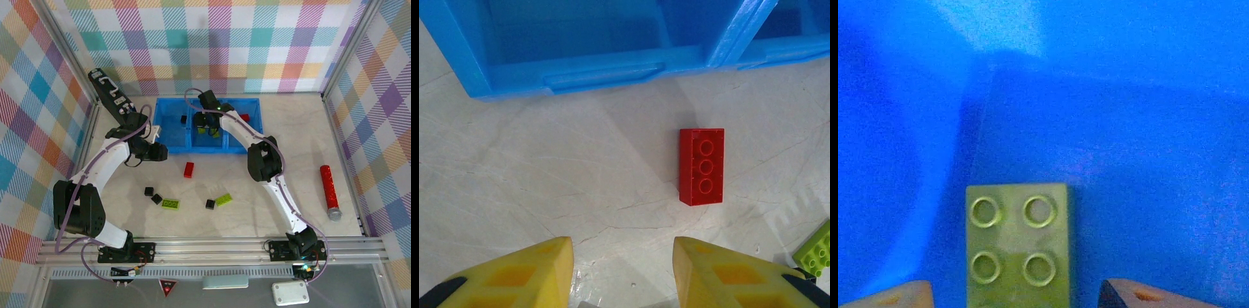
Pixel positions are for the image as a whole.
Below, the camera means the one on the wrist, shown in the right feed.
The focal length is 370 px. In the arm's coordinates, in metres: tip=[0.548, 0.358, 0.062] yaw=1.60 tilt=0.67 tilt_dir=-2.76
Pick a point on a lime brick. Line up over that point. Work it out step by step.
Lime brick: pixel (1016, 285)
Where the gripper would land: (1028, 290)
Error right in the picture ≈ -0.004 m
Error up in the picture ≈ 0.001 m
Picture right, in the arm's axes = (cos(yaw), sin(yaw)) = (cos(1.60), sin(1.60)) = (-0.029, 1.000)
Picture up, in the arm's axes = (-sin(yaw), cos(yaw)) = (-1.000, -0.029)
Move = error right × picture right + error up × picture up = -0.004 × (-0.029, 1.000) + 0.001 × (-1.000, -0.029) = (-0.001, -0.004) m
New position = tip + move = (0.548, 0.358) + (-0.001, -0.004) = (0.547, 0.354) m
Distance to move = √((-0.001)² + (-0.004)²) = 0.004 m
Lined up to begin with (within 0.02 m)? 0.004 < 0.02, so yes
